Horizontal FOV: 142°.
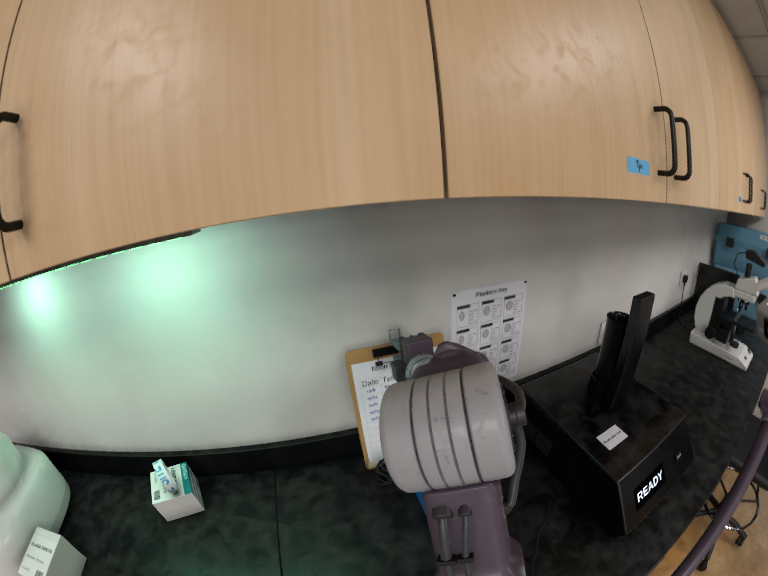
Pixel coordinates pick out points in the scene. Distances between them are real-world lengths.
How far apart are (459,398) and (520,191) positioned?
211mm

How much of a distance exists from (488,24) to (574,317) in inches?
34.23

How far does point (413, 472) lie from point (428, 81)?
0.904 ft

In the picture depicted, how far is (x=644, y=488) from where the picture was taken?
1.206 ft

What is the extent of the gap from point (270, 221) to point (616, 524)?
35.21 inches

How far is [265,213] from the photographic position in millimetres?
213

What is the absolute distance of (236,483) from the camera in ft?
2.009

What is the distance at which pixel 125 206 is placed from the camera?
0.176 metres

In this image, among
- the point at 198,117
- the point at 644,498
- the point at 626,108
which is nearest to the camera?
the point at 198,117

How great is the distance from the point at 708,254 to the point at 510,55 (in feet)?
7.073

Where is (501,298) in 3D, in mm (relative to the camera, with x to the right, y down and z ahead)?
(288, 26, 724)

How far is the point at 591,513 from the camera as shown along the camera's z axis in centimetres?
42.5

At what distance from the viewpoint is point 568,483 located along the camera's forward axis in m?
0.506

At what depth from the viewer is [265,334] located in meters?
0.589

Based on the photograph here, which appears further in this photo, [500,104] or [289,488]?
[289,488]

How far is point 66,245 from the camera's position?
0.163 meters

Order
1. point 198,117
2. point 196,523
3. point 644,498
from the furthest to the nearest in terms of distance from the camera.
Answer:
1. point 196,523
2. point 644,498
3. point 198,117

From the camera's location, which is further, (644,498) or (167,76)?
(644,498)

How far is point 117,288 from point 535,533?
3.232ft

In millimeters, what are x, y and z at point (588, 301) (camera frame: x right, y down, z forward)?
(651, 43, 840)

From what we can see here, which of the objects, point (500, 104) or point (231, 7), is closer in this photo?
point (231, 7)

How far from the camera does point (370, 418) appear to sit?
662 mm

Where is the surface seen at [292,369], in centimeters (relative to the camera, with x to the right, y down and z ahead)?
(-19.5, 17.4, 62.7)
